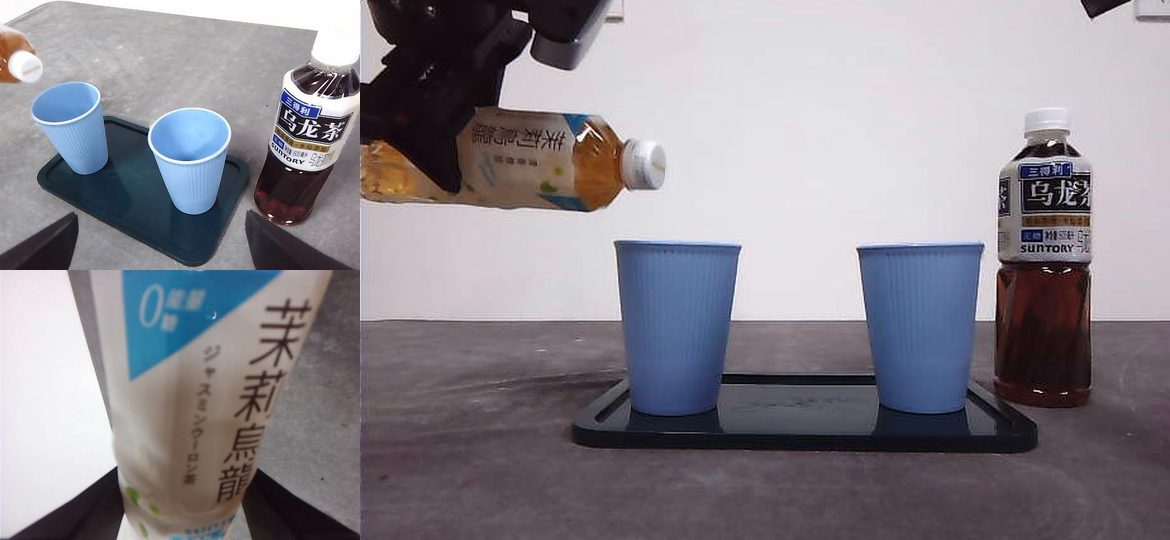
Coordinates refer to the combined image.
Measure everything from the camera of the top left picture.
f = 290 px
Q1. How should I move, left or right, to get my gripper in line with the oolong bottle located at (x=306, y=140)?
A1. Right.

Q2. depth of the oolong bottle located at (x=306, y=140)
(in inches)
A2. 9.2 in.

